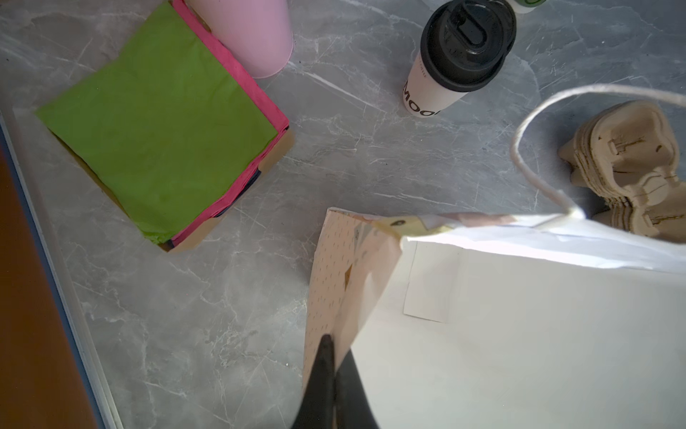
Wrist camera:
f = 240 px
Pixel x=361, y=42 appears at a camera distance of 36.0 cm.
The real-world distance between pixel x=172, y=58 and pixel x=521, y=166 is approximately 49.9 cm.
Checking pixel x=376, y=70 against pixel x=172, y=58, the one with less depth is pixel x=172, y=58.
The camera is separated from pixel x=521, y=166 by 36.4 cm.
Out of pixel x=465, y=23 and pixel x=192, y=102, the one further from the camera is pixel x=192, y=102.
